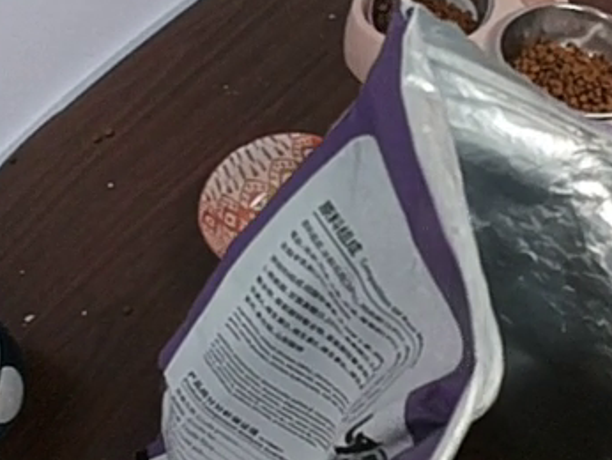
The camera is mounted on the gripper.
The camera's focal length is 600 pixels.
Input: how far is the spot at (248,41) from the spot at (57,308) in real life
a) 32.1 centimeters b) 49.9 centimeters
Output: a) 32.1 centimeters
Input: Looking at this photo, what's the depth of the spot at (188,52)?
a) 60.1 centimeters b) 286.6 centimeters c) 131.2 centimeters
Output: a) 60.1 centimeters
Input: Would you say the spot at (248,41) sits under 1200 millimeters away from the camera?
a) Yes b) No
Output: a) Yes
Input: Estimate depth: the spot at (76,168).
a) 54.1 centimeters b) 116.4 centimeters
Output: a) 54.1 centimeters
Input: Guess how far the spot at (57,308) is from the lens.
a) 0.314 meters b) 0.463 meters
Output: b) 0.463 meters
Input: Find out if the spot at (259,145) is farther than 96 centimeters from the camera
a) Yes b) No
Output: b) No
